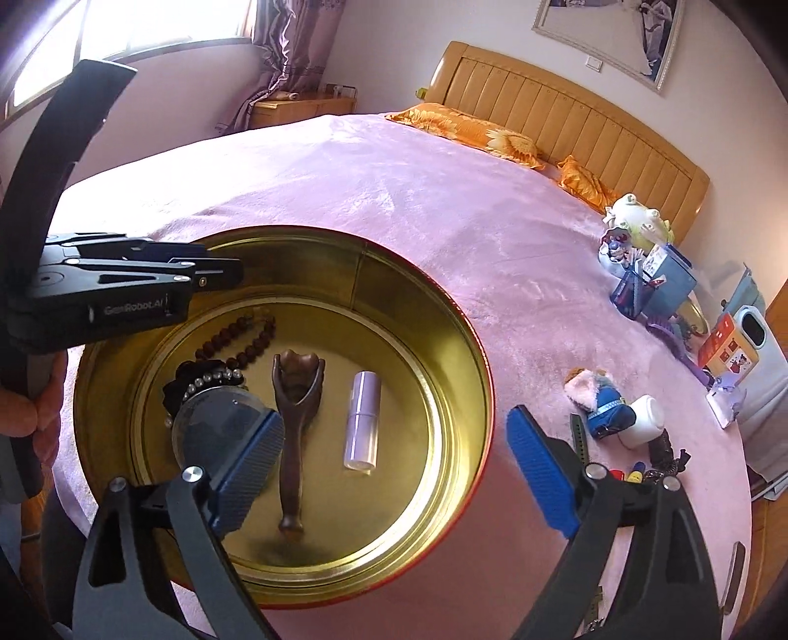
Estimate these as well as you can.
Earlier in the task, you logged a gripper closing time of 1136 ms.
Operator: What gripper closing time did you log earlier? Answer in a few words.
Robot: 1136 ms
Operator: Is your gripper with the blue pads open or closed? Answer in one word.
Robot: Open
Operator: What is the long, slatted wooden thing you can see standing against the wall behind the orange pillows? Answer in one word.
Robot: Headboard
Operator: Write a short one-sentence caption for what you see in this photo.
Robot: A gripper with blue pads reaches over a round tin of small items beside a bed with a pink cover.
